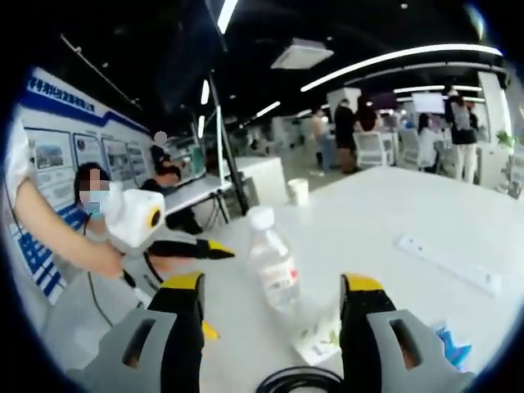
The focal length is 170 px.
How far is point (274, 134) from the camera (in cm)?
452.3
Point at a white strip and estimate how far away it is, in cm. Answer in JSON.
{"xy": [413, 246], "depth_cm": 27.1}
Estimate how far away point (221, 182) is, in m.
0.50
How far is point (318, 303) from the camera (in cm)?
24.0
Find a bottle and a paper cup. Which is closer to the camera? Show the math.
Bottle: pixel (272, 261), depth ≈ 20.2 cm
Paper cup: pixel (299, 186), depth ≈ 60.8 cm
Comparison: 20.2 < 60.8
Closer to the camera: bottle
